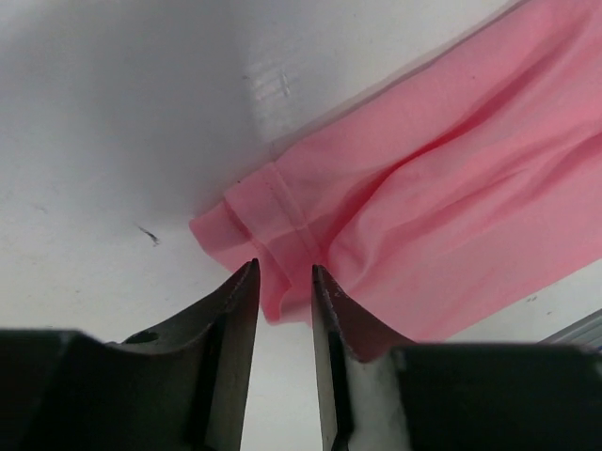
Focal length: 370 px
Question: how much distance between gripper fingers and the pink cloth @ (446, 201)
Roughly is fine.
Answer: 4 inches

